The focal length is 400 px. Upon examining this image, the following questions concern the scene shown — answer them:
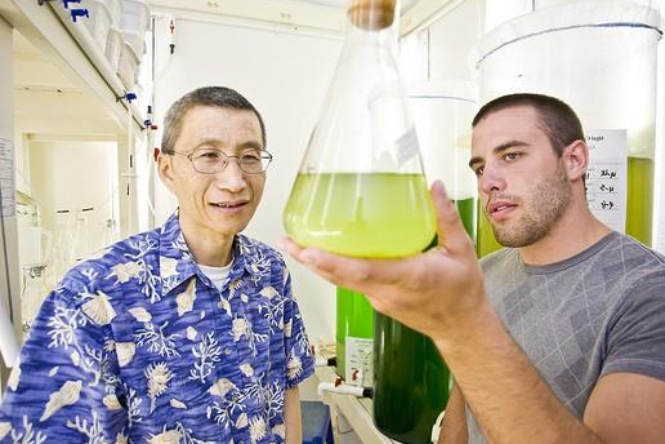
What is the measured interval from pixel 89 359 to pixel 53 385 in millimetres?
59

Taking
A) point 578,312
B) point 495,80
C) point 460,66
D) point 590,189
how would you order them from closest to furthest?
point 578,312 → point 590,189 → point 495,80 → point 460,66

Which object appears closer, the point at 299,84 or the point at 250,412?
the point at 250,412

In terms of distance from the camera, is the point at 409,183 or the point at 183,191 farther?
the point at 183,191

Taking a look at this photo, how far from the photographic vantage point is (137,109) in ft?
5.74

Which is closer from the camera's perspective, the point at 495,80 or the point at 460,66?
the point at 495,80

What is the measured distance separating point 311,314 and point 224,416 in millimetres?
1731

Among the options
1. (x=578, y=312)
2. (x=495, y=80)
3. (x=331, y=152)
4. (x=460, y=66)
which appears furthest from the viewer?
(x=460, y=66)

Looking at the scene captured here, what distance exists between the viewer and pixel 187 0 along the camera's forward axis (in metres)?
2.12

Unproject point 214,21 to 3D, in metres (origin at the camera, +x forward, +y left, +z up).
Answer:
(2.28, 0.68, 1.15)

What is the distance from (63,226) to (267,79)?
1.39 m

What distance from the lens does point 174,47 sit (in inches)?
87.9

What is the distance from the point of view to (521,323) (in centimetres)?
76

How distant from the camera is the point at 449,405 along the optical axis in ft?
3.15

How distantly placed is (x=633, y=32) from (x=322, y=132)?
764 mm

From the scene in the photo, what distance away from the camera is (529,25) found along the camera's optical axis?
0.89 m

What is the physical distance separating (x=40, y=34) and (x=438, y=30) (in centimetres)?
187

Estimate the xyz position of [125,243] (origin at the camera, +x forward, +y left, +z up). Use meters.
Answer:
(0.83, 0.43, -0.04)

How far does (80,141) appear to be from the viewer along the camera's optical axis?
240 cm

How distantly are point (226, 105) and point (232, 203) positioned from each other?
0.22 m

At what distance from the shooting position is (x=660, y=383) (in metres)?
0.51

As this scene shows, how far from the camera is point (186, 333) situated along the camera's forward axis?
2.64 feet

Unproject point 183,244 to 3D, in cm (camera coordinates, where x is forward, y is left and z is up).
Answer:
(86, 32, -5)
